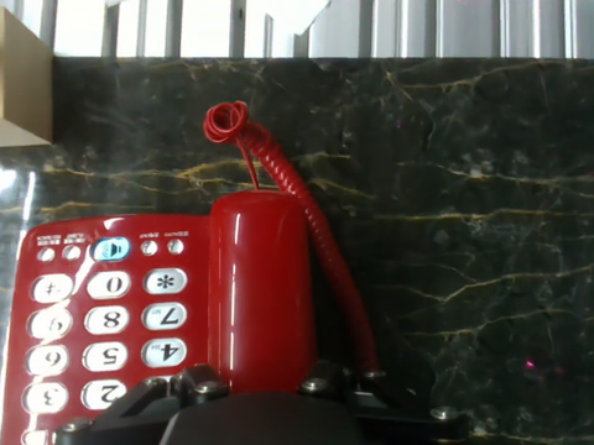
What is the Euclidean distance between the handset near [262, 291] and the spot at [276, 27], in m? Around 0.199 m.
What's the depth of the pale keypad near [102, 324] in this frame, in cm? Looks like 28.9 cm.
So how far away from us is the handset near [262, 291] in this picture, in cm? Close to 21.2 cm.
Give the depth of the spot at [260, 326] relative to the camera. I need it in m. It's 0.209 m away.
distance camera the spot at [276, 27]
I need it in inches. 13.6 in, roughly.
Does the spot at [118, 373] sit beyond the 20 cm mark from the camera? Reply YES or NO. YES
